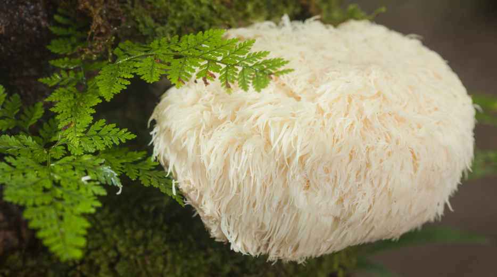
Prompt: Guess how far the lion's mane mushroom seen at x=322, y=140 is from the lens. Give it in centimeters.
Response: I'd estimate 16.4 cm.

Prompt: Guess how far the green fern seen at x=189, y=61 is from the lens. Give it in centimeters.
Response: I'd estimate 15.8 cm.

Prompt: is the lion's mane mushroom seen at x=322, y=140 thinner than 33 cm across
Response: Yes

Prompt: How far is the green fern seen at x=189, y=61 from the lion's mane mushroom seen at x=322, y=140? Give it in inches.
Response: approx 3.3 in

